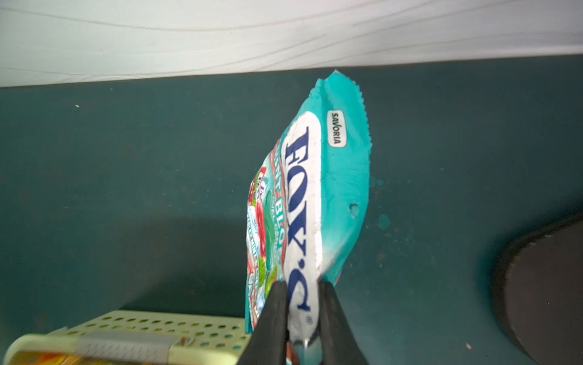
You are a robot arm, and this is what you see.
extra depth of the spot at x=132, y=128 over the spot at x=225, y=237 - 0.04 meters
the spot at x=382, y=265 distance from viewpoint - 0.23 meters
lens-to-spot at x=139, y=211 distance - 0.27 meters
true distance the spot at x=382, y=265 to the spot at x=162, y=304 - 0.26 meters
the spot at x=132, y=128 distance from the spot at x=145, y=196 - 0.10 meters
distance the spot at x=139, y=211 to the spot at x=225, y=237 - 0.13 meters
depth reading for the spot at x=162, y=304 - 0.25 meters
